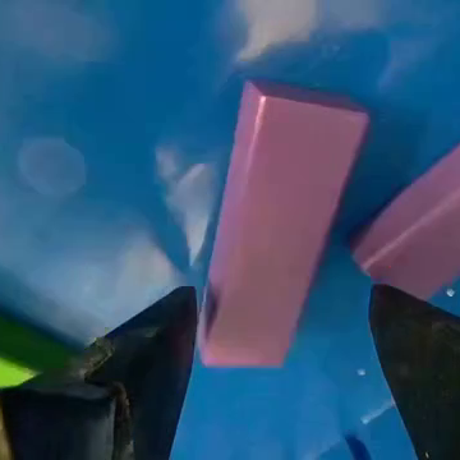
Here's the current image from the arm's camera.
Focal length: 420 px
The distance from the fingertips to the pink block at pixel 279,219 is 1.0 inches.
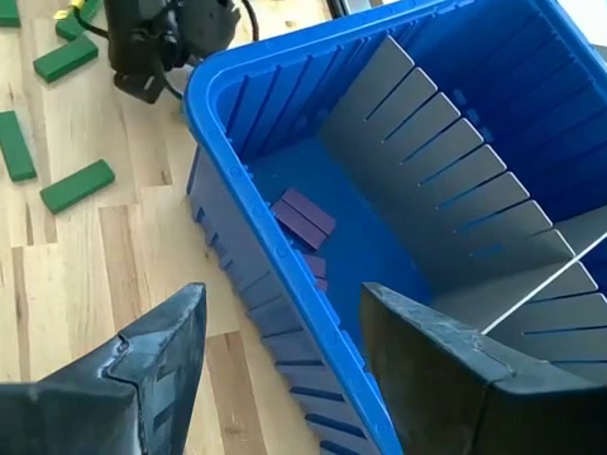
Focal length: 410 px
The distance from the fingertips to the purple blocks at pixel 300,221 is 15.8 inches.
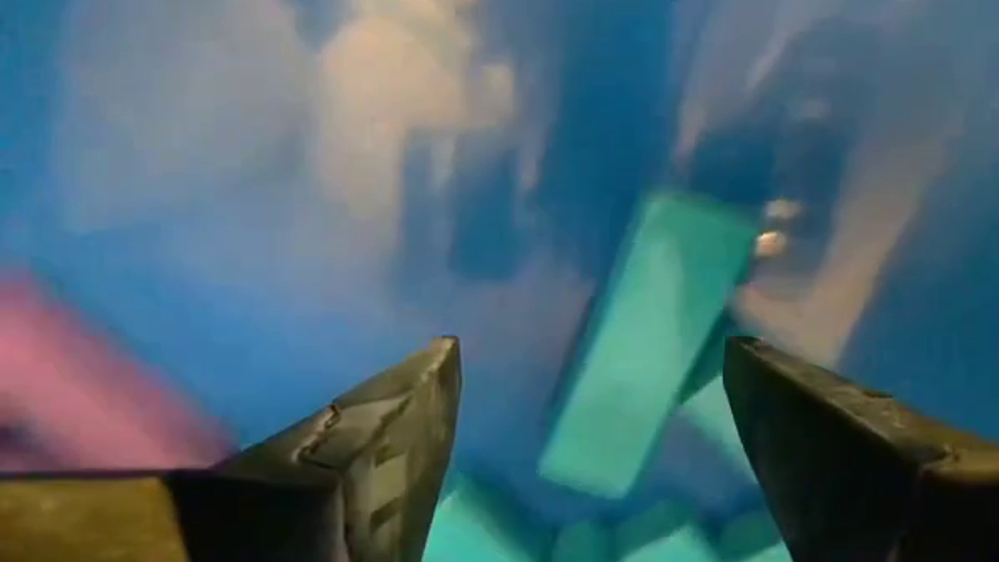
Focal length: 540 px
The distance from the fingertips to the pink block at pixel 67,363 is 6.4 inches.
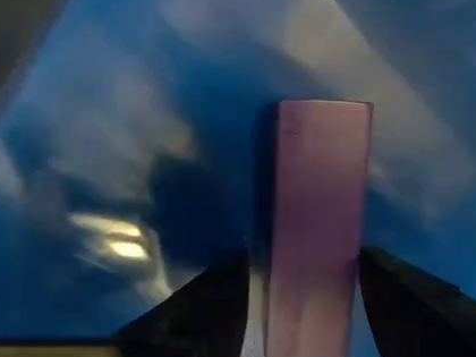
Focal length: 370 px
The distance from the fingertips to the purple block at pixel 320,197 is 1.0 inches.
